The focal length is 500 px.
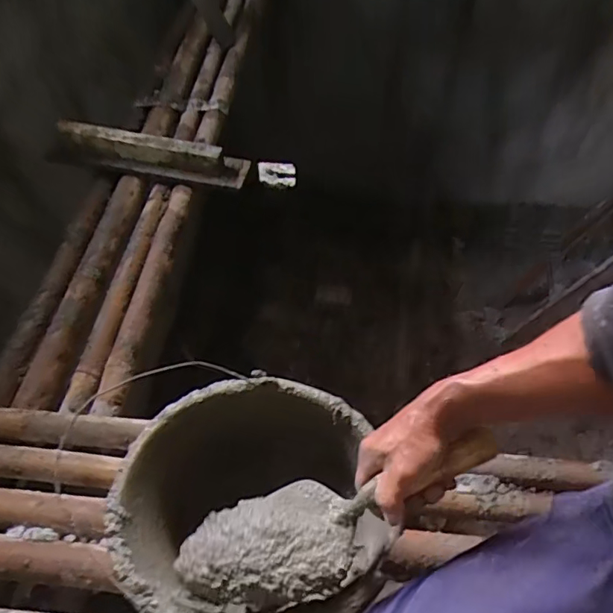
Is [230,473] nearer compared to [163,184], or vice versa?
[230,473]

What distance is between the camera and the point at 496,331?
2.58m

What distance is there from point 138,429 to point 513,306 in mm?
2149

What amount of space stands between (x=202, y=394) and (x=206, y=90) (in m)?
1.04

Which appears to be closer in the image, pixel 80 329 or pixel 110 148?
pixel 80 329

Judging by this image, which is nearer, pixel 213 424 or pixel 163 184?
pixel 213 424

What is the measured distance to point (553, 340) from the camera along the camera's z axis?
0.39m

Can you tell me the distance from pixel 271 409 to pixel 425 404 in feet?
0.68

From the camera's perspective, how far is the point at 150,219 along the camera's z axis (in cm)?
107.9

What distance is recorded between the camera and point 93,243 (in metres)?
1.02

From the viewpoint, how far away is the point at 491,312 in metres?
2.50

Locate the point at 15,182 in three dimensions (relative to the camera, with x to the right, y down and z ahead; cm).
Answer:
(-80.3, -34.2, 139.2)

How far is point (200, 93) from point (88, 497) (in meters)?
1.03

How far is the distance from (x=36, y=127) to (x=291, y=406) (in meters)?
1.33

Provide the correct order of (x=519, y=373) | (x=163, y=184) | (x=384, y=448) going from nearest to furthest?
(x=519, y=373)
(x=384, y=448)
(x=163, y=184)

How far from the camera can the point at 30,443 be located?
2.534 feet

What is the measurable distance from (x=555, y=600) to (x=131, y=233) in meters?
0.98

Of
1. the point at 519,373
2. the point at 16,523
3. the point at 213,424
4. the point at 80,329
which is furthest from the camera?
the point at 80,329

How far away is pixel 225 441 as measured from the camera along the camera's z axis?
0.60m

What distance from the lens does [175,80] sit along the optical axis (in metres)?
1.29

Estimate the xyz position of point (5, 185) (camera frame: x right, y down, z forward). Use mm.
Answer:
(-815, -328, 1367)

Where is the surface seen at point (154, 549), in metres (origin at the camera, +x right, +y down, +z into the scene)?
(-0.164, 0.264, 0.547)

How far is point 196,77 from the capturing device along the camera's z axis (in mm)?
1325
